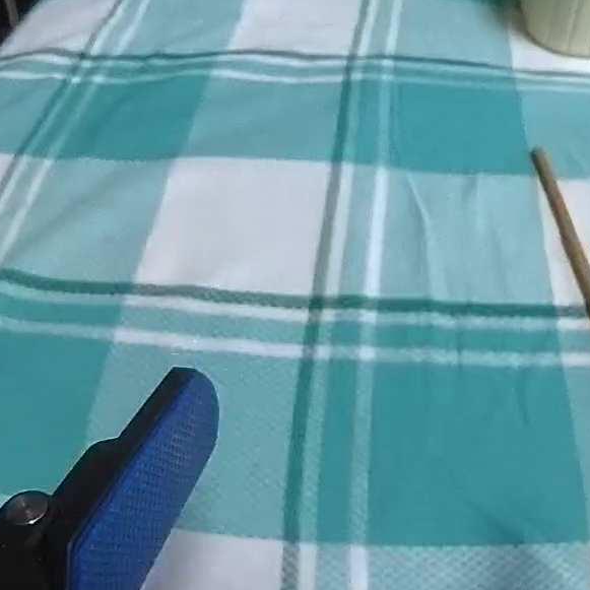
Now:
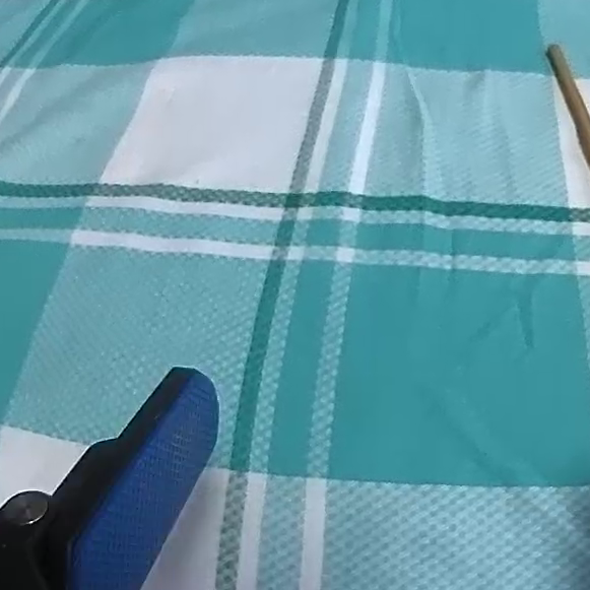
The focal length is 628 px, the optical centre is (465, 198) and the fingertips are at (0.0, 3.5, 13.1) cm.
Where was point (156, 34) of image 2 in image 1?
[170, 129]
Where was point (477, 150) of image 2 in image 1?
[474, 253]
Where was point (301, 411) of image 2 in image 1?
[341, 490]
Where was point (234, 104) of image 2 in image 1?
[252, 207]
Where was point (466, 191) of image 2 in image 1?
[466, 292]
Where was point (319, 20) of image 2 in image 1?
[323, 122]
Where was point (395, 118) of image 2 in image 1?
[400, 223]
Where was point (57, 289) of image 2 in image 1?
[105, 384]
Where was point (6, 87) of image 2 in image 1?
[27, 177]
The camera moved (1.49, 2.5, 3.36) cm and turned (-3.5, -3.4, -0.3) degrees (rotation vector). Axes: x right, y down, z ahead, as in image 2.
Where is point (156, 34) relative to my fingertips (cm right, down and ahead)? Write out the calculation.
Same point in image 1: (170, 129)
Lens distortion: too large to triangulate
Depth by eye ~ 27.2 cm
Right of the camera ~ -15.0 cm
Down from the camera ~ -8.0 cm
Offset = (right, down, depth) - fingertips = (-15.0, -8.0, 27.2) - (0.0, 3.5, 13.1) = (-15.0, -11.5, 14.1) cm
Between the fingers? no
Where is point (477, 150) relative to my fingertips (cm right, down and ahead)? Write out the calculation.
Same point in image 1: (474, 253)
Lens distortion: small
Corrected for the turn = (474, 253) rotated by (3.5, 3.4, 0.3) degrees = (511, 215)
Shift in y = 215 - 150 = 65 px
Pixels from centre = 215 - 198 = 17 px
Depth = (focal length * move down - pixels from centre * move ahead) / shift = (628 * 2.5 - 17 * 3.36) / 65 = (1570 - 57.12) / 65 = 1512.88 / 65 = 23.3 cm
Right of the camera = (x - centre x) * depth / focal length = (477 - 465) * 23.3 / 628 = 0.4 cm
Down from the camera = (y - centre y) * depth / focal length = (150 - 198) * 23.3 / 628 = -1.8 cm
Offset = (right, down, depth) - fingertips = (0.4, -1.8, 23.3) - (0.0, 3.5, 13.1) = (0.4, -5.3, 10.2) cm
Between the fingers? no
